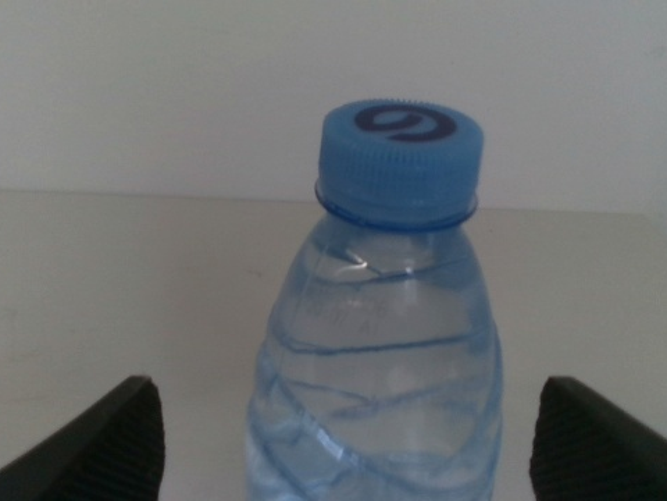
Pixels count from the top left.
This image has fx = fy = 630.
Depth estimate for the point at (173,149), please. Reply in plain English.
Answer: Looking through the camera, the point at (173,149) is about 43.0 centimetres away.
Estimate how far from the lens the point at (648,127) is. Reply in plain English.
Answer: Along the camera's viewing axis, the point at (648,127) is 41.8 centimetres out.
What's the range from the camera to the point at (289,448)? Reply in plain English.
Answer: Seen from the camera, the point at (289,448) lies at a depth of 26.2 centimetres.
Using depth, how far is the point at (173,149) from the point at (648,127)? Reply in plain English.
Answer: Taking depth into account, the point at (173,149) and the point at (648,127) are 31.6 centimetres apart.
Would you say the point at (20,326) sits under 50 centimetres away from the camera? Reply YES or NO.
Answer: YES
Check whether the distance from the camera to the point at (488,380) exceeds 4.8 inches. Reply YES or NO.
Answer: YES
